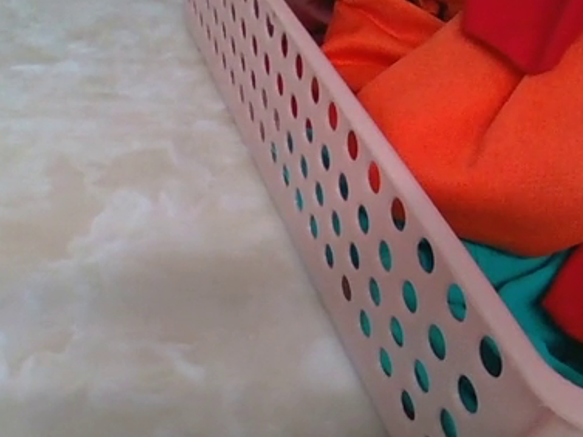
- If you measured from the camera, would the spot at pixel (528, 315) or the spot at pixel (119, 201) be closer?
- the spot at pixel (528, 315)
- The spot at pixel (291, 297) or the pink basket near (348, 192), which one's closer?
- the pink basket near (348, 192)
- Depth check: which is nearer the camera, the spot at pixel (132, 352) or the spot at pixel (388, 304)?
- the spot at pixel (388, 304)
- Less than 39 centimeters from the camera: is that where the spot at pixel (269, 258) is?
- yes
